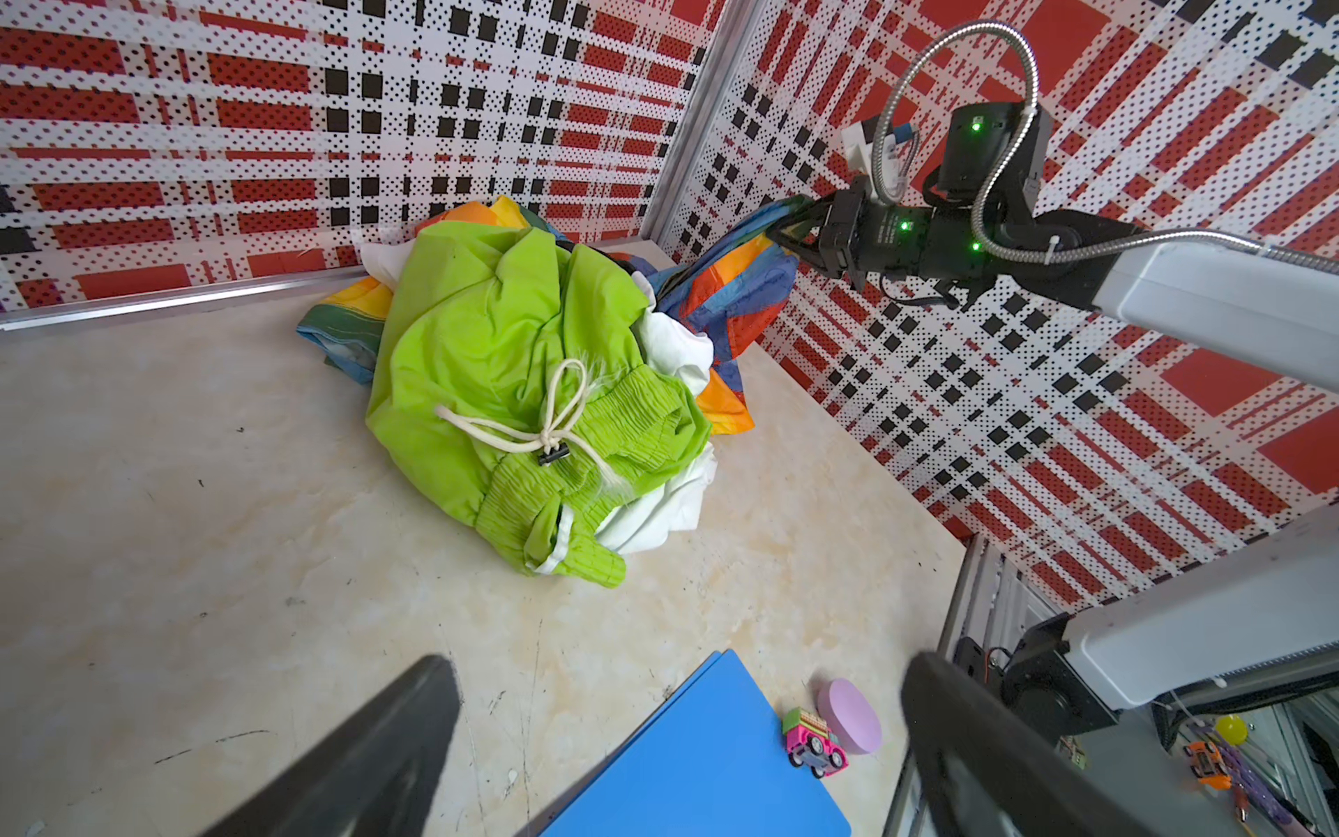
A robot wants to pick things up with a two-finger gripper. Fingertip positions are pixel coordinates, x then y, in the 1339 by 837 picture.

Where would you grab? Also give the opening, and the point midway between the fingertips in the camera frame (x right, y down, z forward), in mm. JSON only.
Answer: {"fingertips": [[810, 681], [852, 772]], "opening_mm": 70, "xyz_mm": [138, 264, 424]}

